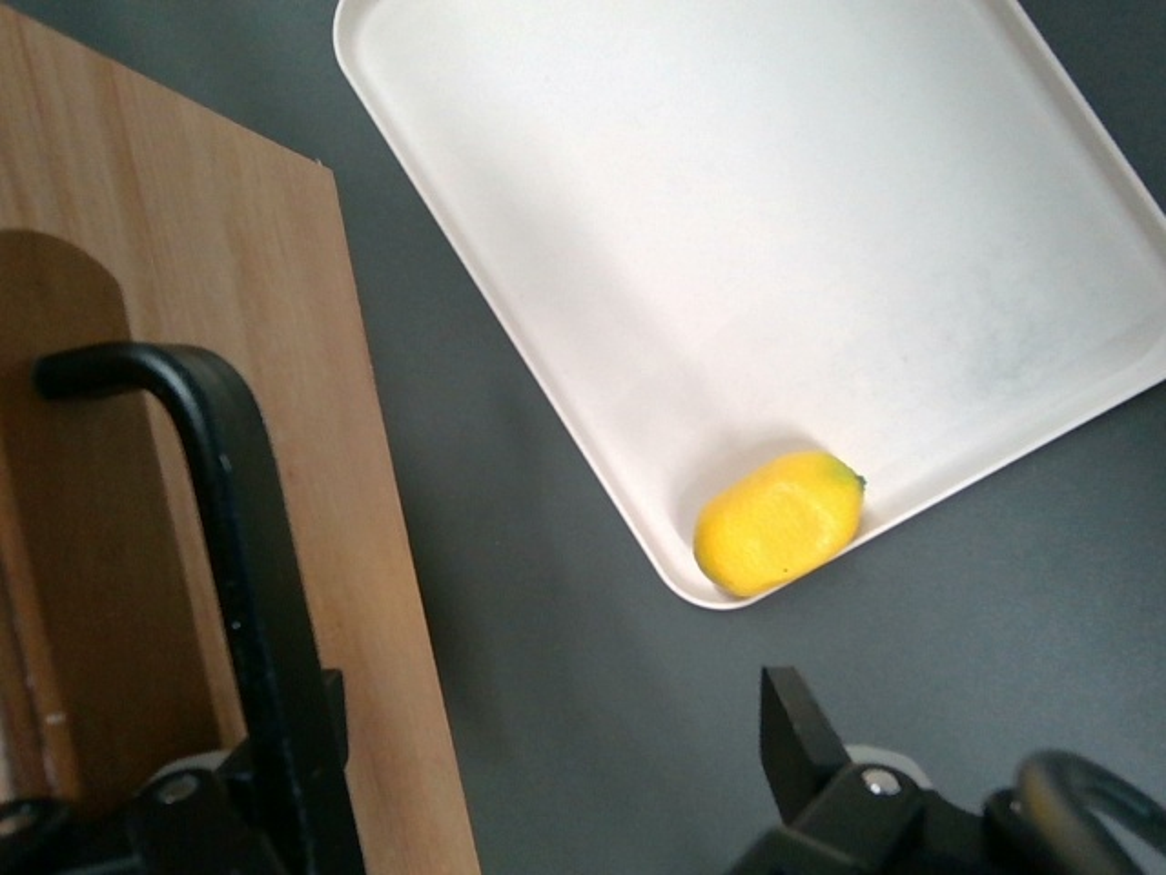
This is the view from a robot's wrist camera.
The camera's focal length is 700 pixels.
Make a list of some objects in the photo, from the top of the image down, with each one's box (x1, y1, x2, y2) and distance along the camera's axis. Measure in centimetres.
white tray: [335, 0, 1166, 609]; 32.3 cm
yellow lemon: [694, 450, 865, 596]; 30.6 cm

